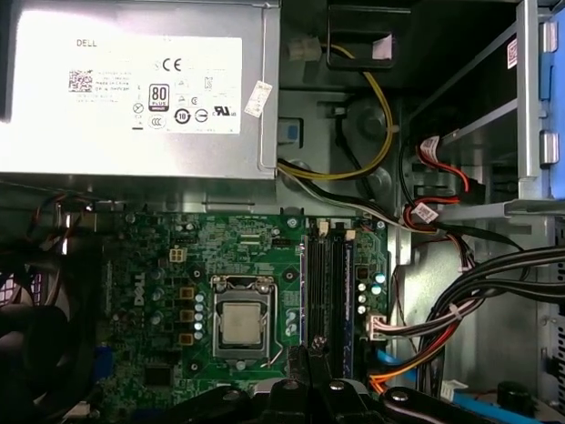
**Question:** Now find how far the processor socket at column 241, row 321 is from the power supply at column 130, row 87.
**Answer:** 0.193 meters

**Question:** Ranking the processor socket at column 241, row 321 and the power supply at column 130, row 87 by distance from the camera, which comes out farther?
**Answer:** The processor socket

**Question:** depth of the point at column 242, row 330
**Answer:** 0.285 meters

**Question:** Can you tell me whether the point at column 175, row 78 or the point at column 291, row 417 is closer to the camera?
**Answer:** The point at column 291, row 417

